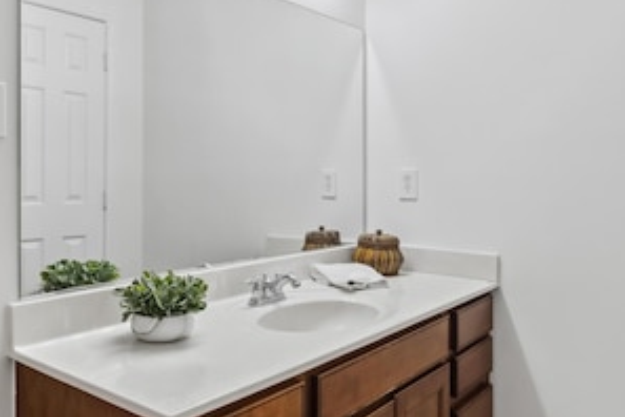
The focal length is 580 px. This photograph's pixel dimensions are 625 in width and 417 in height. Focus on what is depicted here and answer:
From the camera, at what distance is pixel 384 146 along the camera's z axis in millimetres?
2382

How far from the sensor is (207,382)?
1095mm

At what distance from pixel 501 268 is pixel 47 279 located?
1520mm

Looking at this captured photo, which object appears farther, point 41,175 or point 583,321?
point 583,321

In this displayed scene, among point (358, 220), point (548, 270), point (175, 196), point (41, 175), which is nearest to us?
point (41, 175)

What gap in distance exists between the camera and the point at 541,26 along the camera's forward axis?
6.54ft

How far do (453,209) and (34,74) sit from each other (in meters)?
1.52

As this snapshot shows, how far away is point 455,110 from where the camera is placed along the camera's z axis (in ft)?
7.20

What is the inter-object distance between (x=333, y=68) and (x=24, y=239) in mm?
1403

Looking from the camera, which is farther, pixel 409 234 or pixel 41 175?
pixel 409 234

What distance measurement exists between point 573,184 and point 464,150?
1.29 feet

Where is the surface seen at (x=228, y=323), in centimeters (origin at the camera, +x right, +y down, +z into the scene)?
(-23, 30, 154)

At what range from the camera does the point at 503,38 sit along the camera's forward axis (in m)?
2.07

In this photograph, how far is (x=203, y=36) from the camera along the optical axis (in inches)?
70.1

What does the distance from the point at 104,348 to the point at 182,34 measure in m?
0.93

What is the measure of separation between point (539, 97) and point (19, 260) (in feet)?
5.54

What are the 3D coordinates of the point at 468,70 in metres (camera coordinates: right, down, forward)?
(0.57, -0.51, 2.15)

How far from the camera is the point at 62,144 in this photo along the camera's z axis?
1386 millimetres

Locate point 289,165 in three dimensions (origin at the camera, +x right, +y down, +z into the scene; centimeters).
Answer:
(-9, -17, 216)

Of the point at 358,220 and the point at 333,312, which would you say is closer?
the point at 333,312

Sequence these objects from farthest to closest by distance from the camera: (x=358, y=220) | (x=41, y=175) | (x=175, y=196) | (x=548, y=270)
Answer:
(x=358, y=220), (x=548, y=270), (x=175, y=196), (x=41, y=175)

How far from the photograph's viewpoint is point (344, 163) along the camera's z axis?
2363 mm

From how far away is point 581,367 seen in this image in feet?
6.57
